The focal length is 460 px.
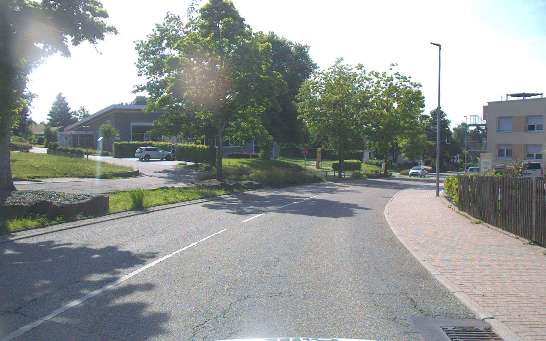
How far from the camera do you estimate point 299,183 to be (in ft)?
114

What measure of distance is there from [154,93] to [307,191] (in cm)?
1910

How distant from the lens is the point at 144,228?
1147cm

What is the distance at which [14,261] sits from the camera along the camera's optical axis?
7.42 metres

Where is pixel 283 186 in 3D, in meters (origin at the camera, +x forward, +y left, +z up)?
(30.83, -0.37, -1.22)

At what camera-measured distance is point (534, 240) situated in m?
9.28

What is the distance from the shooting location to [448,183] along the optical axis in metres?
22.0

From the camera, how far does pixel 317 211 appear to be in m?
16.5

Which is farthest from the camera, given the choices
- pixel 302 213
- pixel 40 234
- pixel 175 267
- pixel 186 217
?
pixel 302 213

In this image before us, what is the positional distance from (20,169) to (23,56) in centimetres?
2315

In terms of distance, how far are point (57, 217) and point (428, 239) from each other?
355 inches

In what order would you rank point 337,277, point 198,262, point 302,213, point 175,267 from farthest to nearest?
1. point 302,213
2. point 198,262
3. point 175,267
4. point 337,277

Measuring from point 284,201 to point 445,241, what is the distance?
1110cm

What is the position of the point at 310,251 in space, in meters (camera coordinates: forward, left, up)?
(8.53, -0.62, -1.49)

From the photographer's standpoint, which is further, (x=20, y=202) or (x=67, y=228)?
(x=20, y=202)

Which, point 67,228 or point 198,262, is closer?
point 198,262

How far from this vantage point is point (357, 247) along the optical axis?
9172 mm

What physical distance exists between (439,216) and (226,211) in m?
6.92

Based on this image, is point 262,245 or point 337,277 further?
point 262,245

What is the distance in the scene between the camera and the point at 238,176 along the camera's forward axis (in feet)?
101

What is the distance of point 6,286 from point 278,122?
50.7m

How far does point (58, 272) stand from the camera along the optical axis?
670 cm

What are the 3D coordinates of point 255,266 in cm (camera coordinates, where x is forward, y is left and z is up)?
(725, 35, -149)
